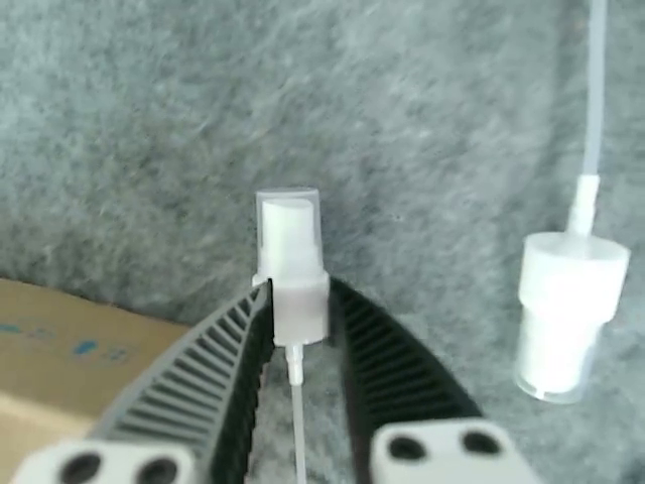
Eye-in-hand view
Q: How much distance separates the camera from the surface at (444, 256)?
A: 4.9 in
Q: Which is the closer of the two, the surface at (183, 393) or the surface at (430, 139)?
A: the surface at (183, 393)
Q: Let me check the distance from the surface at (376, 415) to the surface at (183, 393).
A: 1.5 in
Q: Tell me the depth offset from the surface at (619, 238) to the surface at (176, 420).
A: -1.3 in
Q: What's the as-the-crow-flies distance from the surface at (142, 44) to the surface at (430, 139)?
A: 3.1 in
